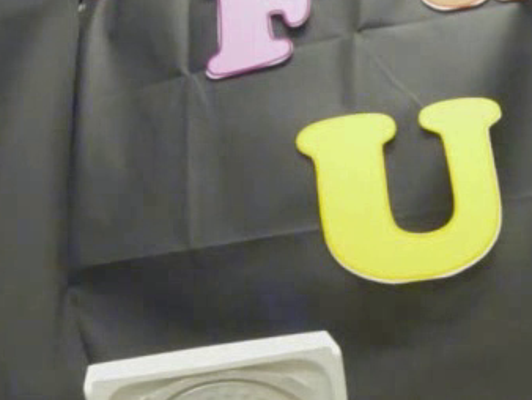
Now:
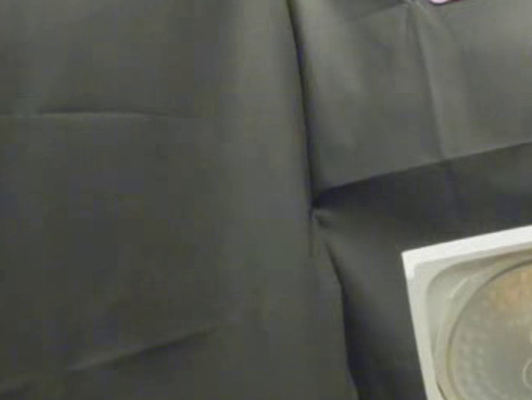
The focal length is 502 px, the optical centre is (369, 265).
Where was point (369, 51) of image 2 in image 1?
[136, 124]
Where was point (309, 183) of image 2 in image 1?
[64, 260]
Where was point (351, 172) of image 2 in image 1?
[104, 252]
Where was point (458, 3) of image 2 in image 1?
[232, 81]
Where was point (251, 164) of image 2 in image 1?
[6, 238]
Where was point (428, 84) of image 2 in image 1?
[185, 165]
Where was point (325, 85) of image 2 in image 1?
[90, 157]
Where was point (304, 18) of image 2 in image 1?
[87, 83]
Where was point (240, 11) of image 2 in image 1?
[25, 72]
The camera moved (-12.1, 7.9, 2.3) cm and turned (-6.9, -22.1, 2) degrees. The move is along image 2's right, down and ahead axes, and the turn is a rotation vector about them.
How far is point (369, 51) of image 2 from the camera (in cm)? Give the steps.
Match in image 1: (136, 124)
Lens distortion: too large to triangulate
Depth ~ 99.7 cm
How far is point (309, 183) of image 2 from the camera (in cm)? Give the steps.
Match in image 1: (64, 260)
Lens distortion: too large to triangulate
Depth ~ 106.2 cm
